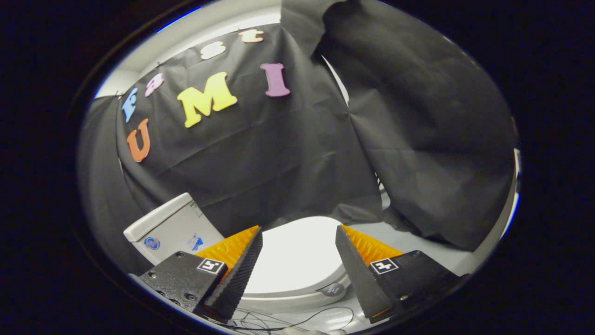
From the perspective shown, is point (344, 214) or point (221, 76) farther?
point (344, 214)

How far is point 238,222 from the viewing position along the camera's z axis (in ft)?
3.378

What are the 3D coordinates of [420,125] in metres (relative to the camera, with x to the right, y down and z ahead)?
(0.452, -0.192, 0.406)

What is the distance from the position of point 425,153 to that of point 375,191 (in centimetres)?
54.9

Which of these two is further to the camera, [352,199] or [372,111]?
[352,199]

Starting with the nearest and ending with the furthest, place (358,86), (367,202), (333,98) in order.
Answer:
(358,86), (333,98), (367,202)

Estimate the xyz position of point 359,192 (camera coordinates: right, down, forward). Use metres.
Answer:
(0.404, 0.187, 0.985)

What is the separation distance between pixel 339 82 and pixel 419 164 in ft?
2.377

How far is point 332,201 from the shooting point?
1.088 m

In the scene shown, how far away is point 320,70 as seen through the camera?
766 mm

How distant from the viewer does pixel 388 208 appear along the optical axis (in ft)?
2.897

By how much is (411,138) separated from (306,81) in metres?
0.752

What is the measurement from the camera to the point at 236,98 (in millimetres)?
802

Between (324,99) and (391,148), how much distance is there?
0.536 m

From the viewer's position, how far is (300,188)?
1.093 metres

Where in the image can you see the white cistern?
[171,228]

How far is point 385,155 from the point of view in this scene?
66.2cm

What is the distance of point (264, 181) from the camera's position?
1013 millimetres
